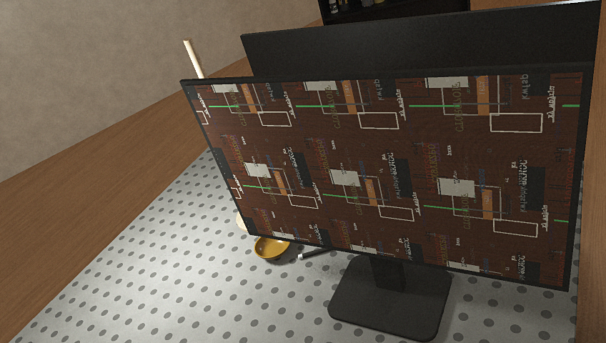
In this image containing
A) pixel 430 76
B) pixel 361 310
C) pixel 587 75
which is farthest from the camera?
pixel 361 310

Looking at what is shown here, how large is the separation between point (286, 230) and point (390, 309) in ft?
0.837

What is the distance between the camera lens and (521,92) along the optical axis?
527 mm

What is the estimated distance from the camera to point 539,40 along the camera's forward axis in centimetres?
127.6

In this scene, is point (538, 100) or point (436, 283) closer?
point (538, 100)

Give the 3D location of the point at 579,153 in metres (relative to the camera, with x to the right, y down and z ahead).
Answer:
(0.335, -0.022, 0.541)

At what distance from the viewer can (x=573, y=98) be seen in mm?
504

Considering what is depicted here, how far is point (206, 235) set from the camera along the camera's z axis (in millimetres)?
1218

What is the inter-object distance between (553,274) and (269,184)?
19.34 inches

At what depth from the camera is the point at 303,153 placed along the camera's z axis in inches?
29.71

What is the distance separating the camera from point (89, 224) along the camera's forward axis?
8.476 ft

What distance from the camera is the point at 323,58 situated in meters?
1.645

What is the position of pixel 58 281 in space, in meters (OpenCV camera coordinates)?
(-1.214, 0.549, 2.224)

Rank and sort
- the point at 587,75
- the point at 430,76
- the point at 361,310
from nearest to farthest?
the point at 587,75 → the point at 430,76 → the point at 361,310

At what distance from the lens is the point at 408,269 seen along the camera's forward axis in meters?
0.932

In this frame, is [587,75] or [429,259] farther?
[429,259]

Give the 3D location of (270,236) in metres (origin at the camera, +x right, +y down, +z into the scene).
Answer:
(-0.070, 0.140, 0.960)

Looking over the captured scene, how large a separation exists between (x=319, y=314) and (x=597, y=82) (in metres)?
2.261

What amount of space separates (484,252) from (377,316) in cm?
25.7

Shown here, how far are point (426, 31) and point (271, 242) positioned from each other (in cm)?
82.8

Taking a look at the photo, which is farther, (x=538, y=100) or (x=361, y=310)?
(x=361, y=310)

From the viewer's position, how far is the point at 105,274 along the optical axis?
1.199m

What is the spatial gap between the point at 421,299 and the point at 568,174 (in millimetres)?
402
